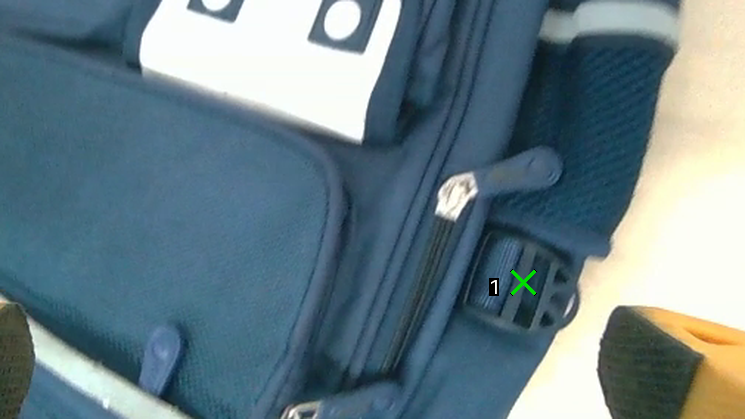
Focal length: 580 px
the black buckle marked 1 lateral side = right
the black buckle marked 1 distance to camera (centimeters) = 19.4
